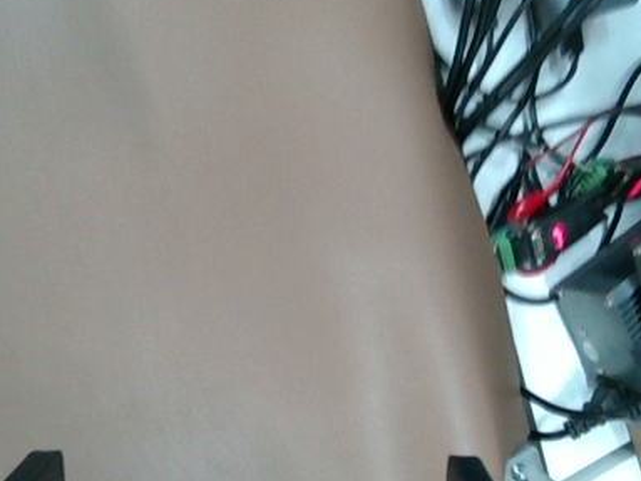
Query: depth from camera for the spot at pixel (556, 314)
Roughly is fine.
Result: 49 centimetres
Query: depth from camera for the spot at pixel (310, 260)
Roughly is fine.
Result: 41 centimetres
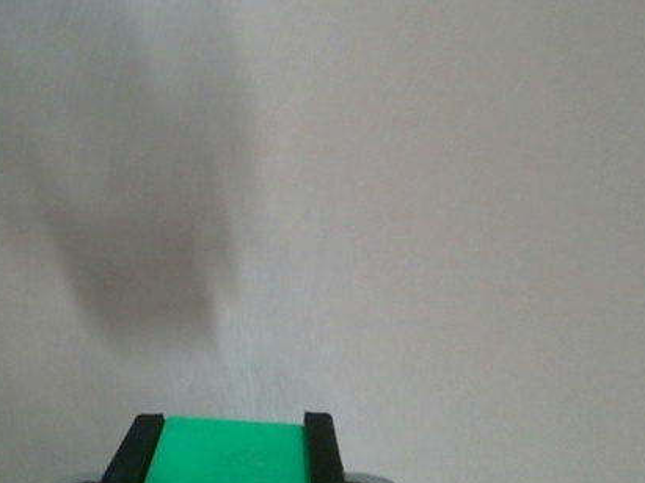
Query: depth from camera for the spot at pixel (371, 162)
Roughly is fine.
Result: 21 centimetres
Query: depth from camera for the spot at pixel (109, 39)
Roughly is fine.
Result: 19 centimetres
